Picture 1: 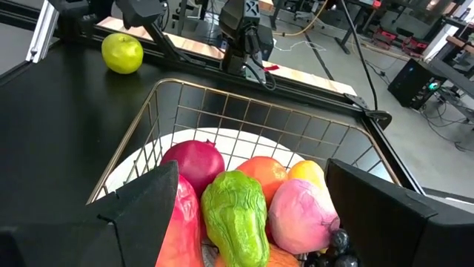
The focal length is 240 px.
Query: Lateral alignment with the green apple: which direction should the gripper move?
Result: Left.
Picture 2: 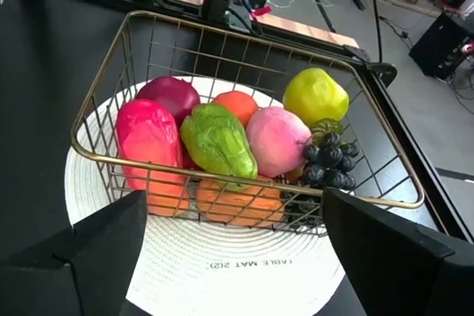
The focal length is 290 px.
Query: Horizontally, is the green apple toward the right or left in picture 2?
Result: Right.
